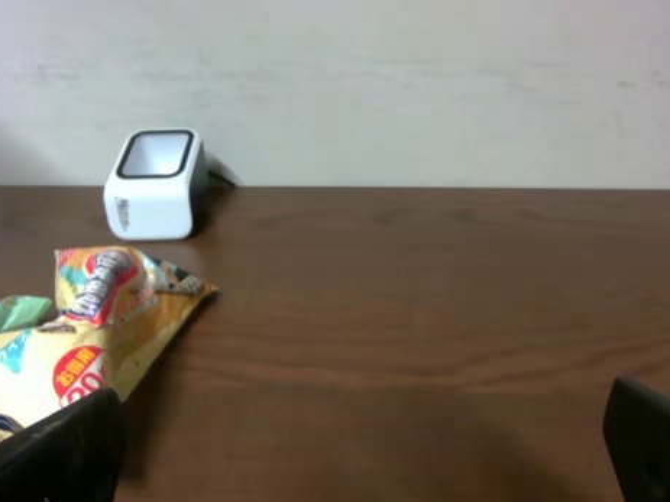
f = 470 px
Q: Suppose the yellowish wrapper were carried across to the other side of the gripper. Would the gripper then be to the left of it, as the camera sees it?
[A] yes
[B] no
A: A
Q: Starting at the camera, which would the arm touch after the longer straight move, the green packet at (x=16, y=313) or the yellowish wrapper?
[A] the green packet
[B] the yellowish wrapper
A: A
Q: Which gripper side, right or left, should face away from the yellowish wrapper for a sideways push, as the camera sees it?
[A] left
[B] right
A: B
